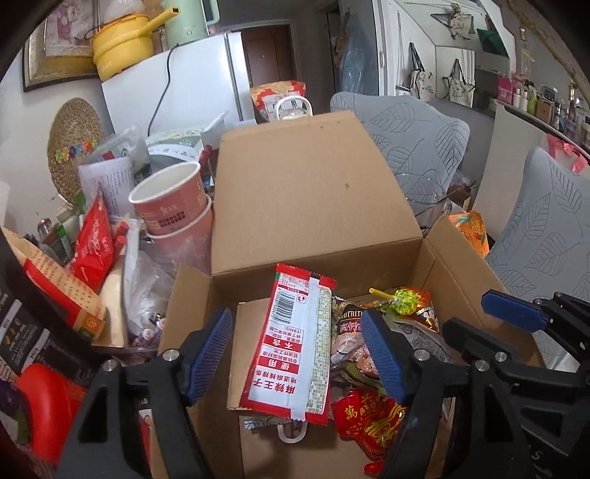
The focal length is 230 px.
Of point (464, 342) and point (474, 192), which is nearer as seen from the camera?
point (464, 342)

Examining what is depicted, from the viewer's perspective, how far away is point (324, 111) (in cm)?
257.5

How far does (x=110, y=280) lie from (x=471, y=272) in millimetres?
404

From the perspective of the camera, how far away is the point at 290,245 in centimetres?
22.7

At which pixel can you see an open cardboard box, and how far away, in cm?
[313, 203], 24.7 cm

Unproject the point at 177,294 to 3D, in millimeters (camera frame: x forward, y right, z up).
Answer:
(167, -96, -37)

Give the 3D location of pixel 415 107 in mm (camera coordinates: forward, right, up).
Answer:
(412, 296, 346)

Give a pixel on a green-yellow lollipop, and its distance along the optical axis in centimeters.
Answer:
[405,300], 18.3 centimeters

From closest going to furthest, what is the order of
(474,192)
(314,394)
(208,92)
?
(314,394)
(208,92)
(474,192)

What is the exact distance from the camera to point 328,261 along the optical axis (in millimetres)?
226

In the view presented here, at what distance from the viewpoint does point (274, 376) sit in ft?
0.428

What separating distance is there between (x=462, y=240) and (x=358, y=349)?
5.41 inches

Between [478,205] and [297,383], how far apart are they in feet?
5.826

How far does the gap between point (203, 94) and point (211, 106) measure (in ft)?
0.180

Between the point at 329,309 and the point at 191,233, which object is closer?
the point at 329,309

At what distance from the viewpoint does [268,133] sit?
0.317 metres

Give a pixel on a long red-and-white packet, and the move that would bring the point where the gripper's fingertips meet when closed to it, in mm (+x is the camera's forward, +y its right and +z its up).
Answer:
(291, 342), offset (21, -2, -32)

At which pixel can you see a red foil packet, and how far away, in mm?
[368,416], 151 mm

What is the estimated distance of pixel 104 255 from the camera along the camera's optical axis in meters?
0.226

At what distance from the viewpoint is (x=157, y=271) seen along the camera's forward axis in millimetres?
172

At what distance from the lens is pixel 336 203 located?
0.244 m
